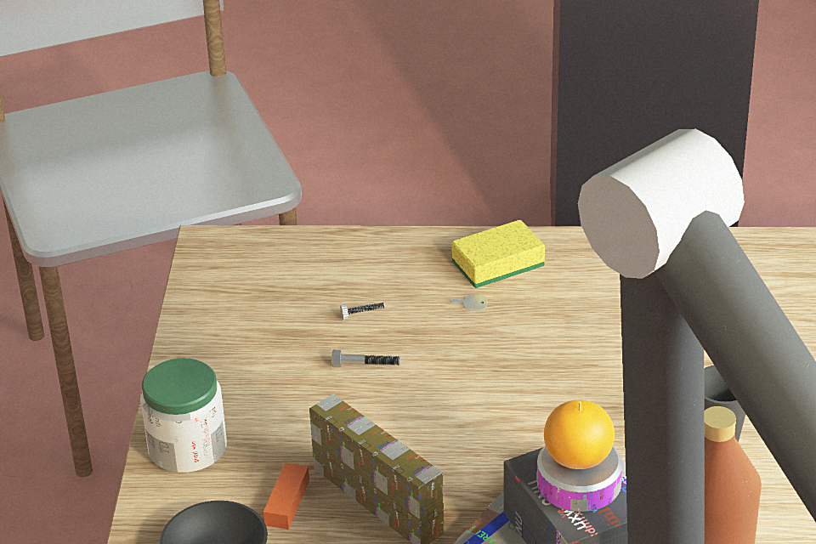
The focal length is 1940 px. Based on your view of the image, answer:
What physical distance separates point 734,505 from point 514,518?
32.4 cm

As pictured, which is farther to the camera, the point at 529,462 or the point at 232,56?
the point at 232,56

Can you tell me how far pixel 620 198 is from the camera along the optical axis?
55.58 inches

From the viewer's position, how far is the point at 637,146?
3.287m

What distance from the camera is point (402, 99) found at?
407.8 cm

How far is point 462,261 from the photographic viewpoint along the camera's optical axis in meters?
2.415

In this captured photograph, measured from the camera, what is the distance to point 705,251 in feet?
4.628

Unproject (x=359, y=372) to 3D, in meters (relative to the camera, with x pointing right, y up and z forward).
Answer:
(-0.056, -0.118, 2.284)

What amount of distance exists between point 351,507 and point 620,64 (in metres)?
1.304

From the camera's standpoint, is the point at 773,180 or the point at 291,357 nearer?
the point at 291,357

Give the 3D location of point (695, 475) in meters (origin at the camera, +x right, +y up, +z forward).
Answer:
(0.232, -0.164, 1.567)

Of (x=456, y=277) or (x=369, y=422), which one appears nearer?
(x=369, y=422)

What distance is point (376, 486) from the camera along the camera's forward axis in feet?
6.772

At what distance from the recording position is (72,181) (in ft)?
10.037

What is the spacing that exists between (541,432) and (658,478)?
0.636 meters

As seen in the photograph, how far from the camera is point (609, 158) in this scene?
330.4 centimetres

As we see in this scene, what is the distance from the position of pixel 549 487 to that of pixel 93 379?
5.288 ft

